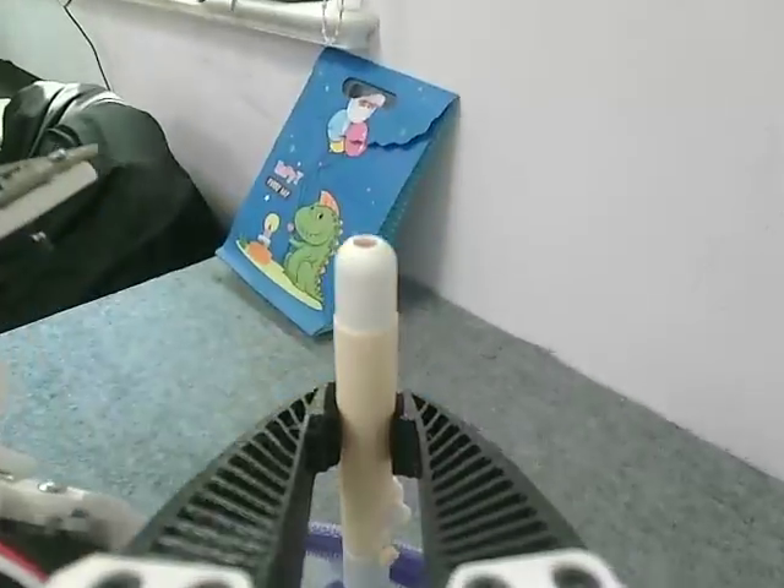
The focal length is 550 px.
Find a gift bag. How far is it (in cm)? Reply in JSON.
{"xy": [349, 172], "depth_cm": 55.5}
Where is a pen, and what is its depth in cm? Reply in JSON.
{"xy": [365, 332], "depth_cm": 11.2}
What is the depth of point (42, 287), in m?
0.762
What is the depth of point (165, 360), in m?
0.510
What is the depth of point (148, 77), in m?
0.916
